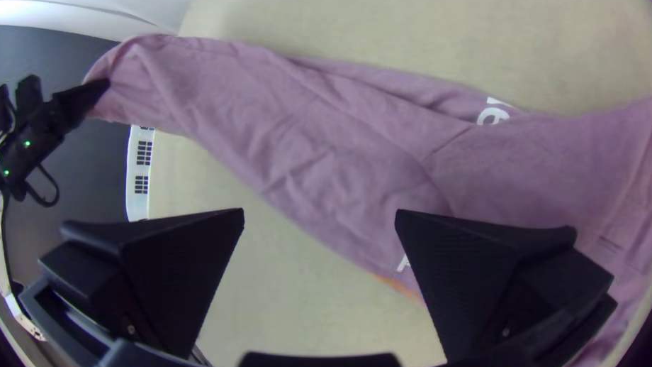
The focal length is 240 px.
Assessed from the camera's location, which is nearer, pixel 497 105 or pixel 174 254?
pixel 174 254

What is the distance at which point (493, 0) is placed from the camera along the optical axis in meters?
0.099

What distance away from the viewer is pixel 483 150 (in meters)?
0.121

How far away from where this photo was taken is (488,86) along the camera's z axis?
115 millimetres

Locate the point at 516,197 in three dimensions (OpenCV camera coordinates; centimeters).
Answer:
(11.0, 1.2, 11.0)

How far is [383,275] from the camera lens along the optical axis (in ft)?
0.539

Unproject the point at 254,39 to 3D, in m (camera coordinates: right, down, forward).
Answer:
(-0.083, -0.163, 0.236)

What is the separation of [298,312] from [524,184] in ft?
0.708

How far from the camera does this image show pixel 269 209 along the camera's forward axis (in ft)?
0.746

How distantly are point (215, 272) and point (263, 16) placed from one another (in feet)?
0.891

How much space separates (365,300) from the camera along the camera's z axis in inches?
6.83

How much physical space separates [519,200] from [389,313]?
0.120 m

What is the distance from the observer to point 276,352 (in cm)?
24.3

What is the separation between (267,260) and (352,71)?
0.193m

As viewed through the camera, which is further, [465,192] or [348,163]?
[348,163]

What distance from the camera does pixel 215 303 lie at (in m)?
0.317

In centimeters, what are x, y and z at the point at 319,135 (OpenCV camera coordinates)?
(-0.4, -3.4, 17.0)

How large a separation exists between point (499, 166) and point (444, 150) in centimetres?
3.6

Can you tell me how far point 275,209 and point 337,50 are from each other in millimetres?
150

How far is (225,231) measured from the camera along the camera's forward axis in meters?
0.088

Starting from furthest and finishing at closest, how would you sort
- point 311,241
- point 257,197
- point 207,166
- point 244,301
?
point 207,166 > point 244,301 > point 257,197 > point 311,241

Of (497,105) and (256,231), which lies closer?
(497,105)

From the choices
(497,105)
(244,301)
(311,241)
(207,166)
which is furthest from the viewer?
(207,166)
